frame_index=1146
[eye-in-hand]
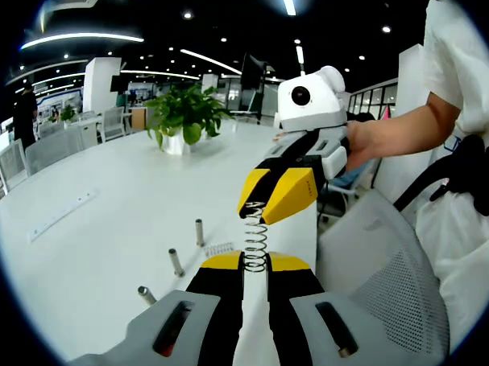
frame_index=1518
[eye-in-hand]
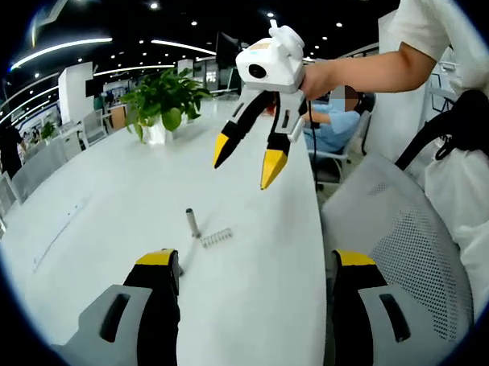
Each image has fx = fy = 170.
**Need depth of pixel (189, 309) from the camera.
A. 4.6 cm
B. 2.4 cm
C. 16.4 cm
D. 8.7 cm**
C.

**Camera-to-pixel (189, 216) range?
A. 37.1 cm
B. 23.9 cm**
B.

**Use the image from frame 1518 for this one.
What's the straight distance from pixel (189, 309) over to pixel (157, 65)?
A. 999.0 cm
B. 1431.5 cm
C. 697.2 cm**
C.

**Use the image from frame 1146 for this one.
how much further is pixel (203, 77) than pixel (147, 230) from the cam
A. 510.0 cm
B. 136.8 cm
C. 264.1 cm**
A.

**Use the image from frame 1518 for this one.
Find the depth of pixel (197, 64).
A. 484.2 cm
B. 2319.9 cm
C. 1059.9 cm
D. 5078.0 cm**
A.

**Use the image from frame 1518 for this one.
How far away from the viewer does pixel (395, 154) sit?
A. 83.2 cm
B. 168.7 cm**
B.

